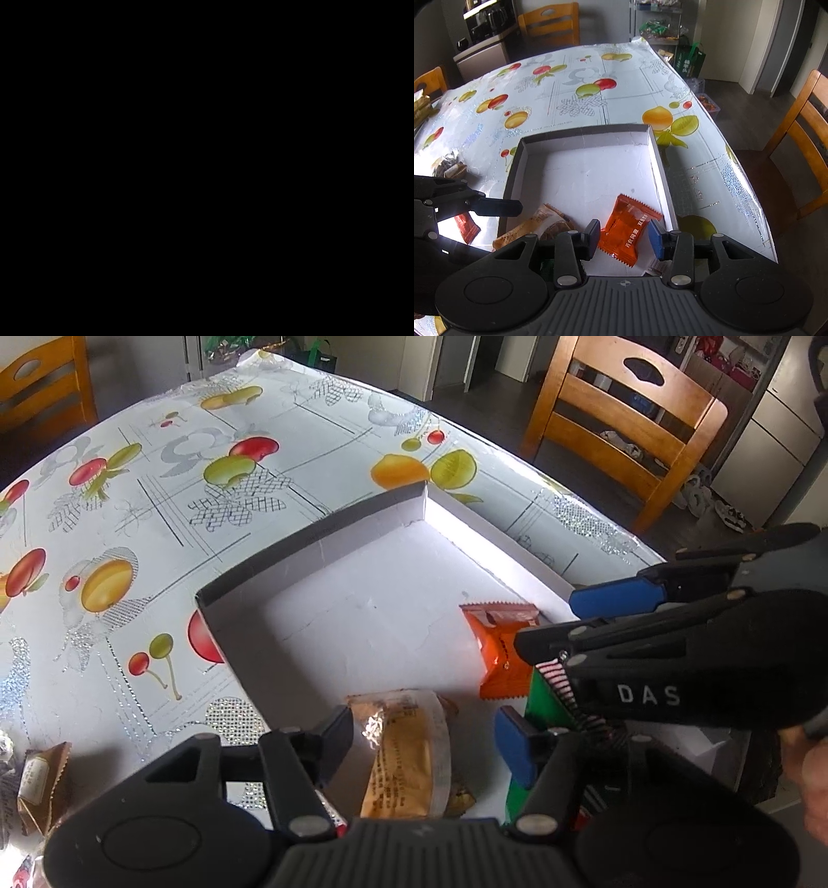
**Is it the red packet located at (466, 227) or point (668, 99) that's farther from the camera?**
point (668, 99)

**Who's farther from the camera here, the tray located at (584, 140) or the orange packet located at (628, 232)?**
tray

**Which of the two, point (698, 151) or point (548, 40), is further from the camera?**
point (548, 40)

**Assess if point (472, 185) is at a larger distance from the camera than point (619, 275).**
Yes.

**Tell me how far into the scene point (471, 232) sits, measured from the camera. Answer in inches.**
8.1

